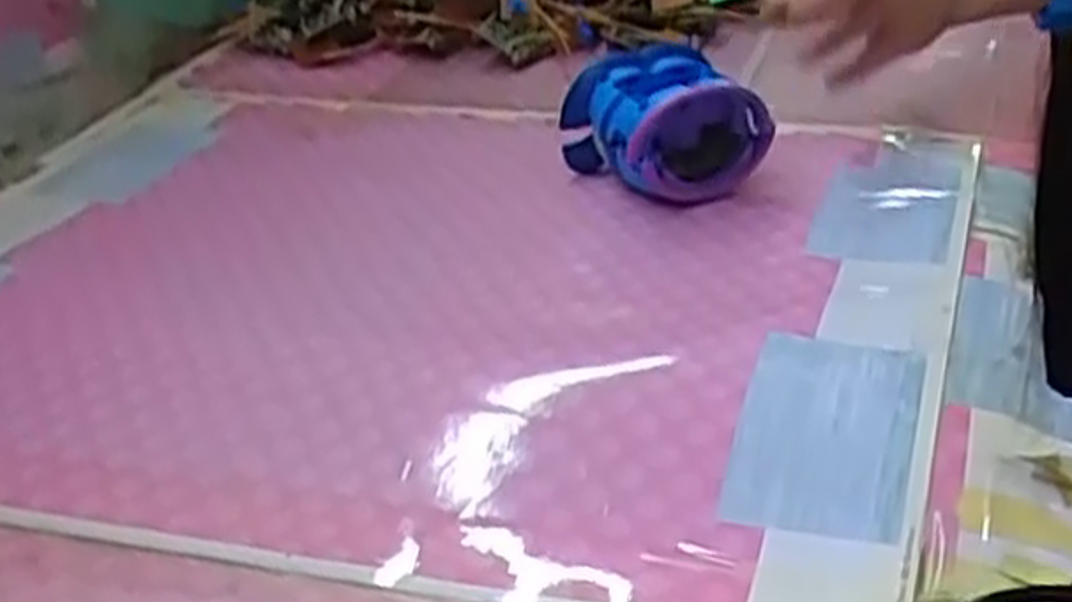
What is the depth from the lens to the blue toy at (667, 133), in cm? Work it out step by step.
Opposite edges: (558, 124), (775, 124)
Physical size parallel to the image plane ~ 11.6 cm
Size in the image = 775 - 558 = 217 px
Focal length ~ 1280 px
Distance from the camera = focal length * physical size / size in the image = 1280 * 11.6 / 217 = 68.4 cm
